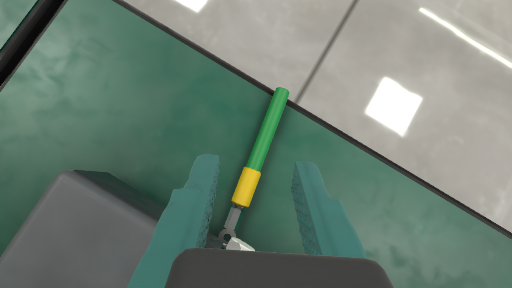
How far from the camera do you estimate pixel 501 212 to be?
1144mm

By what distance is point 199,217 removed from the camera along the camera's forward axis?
0.368 ft

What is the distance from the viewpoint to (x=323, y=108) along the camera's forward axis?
1.14 metres

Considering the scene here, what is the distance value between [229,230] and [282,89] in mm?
138

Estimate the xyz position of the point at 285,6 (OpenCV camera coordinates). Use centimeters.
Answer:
(10.4, -48.5, 116.9)

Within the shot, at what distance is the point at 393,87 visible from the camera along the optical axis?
1.17 metres

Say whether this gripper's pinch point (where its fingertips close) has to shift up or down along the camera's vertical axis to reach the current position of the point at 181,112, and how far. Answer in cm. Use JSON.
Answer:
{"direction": "up", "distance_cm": 4.5}

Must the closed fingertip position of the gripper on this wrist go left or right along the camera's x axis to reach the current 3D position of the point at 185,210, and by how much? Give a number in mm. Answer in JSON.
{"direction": "left", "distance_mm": 24}

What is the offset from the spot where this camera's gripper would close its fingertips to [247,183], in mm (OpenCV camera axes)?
(-8, 21, 129)

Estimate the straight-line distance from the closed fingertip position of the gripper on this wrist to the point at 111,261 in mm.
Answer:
127

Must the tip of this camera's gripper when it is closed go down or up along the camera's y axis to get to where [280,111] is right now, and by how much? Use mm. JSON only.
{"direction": "up", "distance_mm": 45}

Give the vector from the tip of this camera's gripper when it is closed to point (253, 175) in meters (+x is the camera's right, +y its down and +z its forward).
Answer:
(-0.002, 0.014, 0.131)

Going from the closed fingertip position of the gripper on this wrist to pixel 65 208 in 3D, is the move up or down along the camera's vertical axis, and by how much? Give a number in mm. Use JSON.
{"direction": "down", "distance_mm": 29}

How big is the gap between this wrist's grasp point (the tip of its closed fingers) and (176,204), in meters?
0.06

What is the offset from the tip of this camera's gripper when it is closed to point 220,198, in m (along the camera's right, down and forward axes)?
(-0.033, 0.036, 0.141)

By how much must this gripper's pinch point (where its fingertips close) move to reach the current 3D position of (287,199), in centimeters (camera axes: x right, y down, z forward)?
(3.0, 3.8, 14.6)

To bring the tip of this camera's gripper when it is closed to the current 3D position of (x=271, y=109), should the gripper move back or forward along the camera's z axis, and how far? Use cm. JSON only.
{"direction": "forward", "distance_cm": 14.2}

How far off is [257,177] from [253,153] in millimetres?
22

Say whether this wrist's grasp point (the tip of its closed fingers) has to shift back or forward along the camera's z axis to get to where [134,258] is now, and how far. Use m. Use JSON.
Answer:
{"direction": "forward", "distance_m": 0.054}
